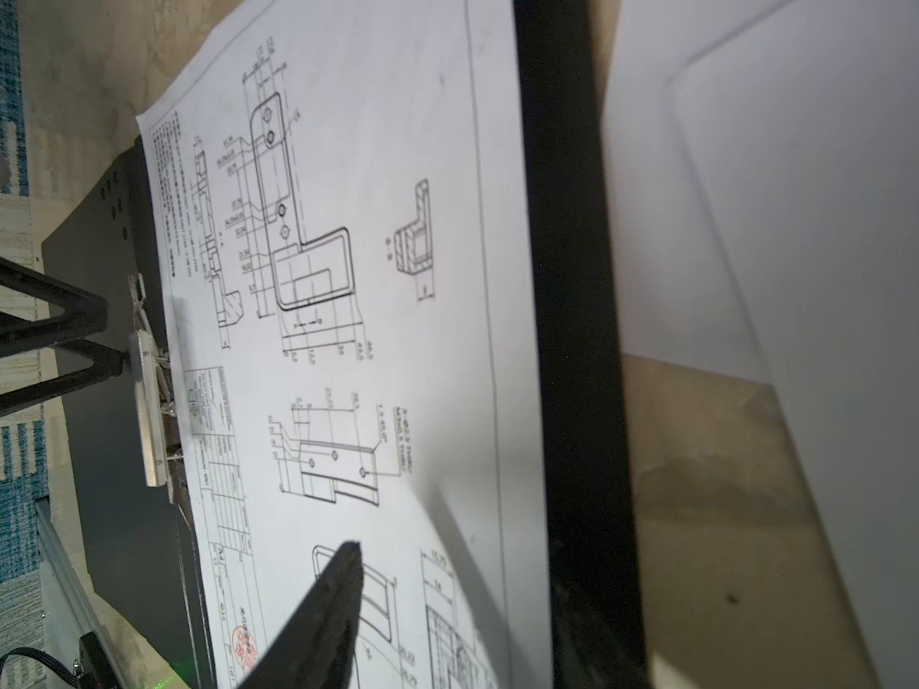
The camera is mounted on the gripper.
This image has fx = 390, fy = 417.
- Exercise: find the lateral displacement from the fingertips to the raised metal clip bar at (149, 412). Give it in millimeters.
= left 149
- remaining gripper advance to the raised metal clip bar at (149, 412)? Give it in millimeters.
= 105
